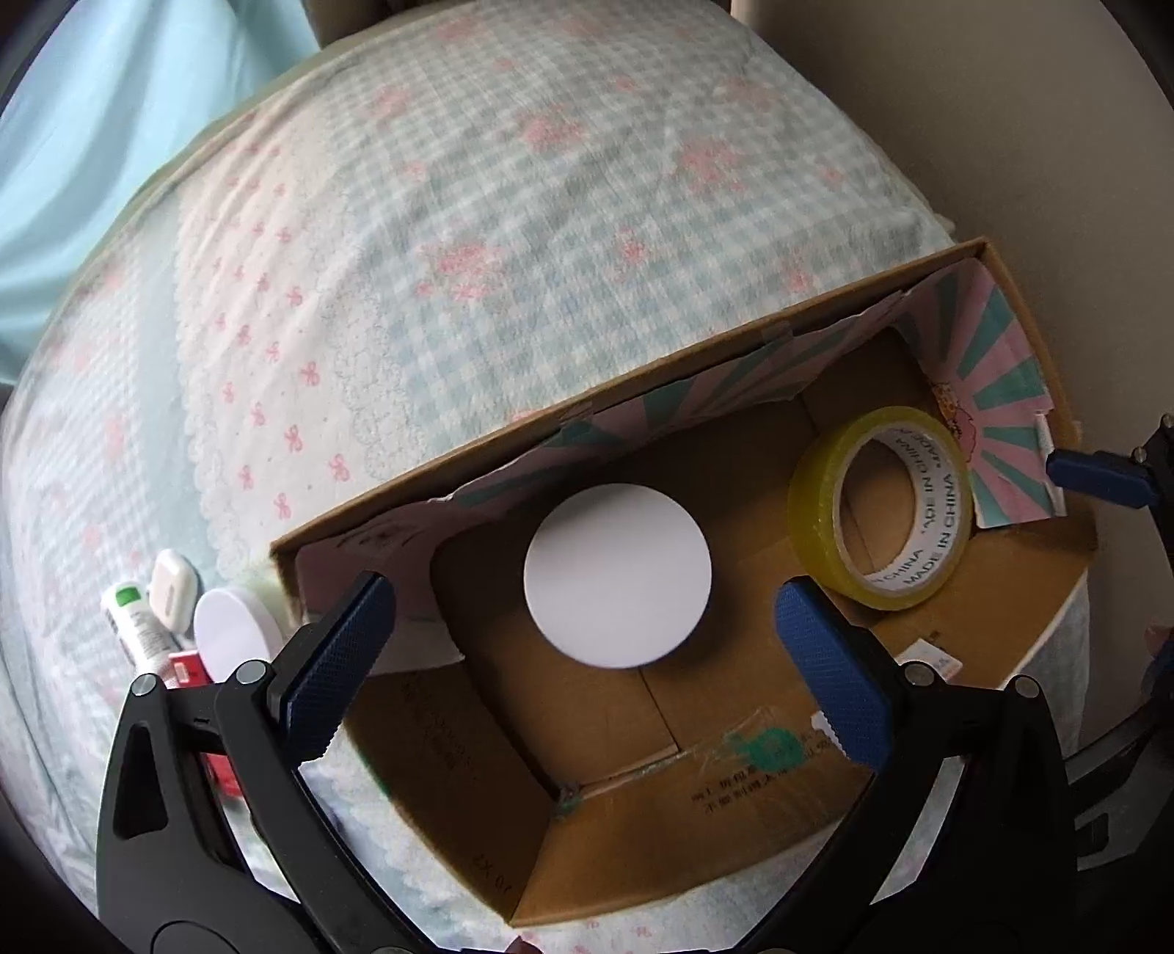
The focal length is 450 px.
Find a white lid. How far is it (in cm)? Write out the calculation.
Location: (617, 571)
Edge pixels: (524, 576), (710, 576)
Apparent size = 710 − 524 = 186 px
Actual size ≈ 6.8 cm
Distance = focal length × actual size / apparent size = 450 × 6.8 / 186 = 16.5 cm
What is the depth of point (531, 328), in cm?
23.0
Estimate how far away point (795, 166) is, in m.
0.243
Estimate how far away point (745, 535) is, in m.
0.210
